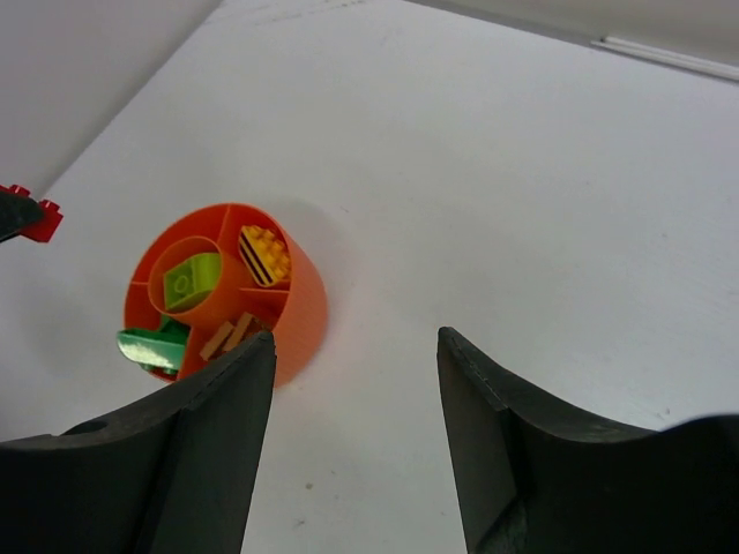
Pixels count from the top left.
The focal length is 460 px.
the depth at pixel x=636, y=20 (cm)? 43.9 cm
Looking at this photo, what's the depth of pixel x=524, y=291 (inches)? 14.7 in
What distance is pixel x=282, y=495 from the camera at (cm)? 36.3 cm
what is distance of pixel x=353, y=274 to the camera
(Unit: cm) 42.2 cm
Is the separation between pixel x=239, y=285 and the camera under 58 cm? yes
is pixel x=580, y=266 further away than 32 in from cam no
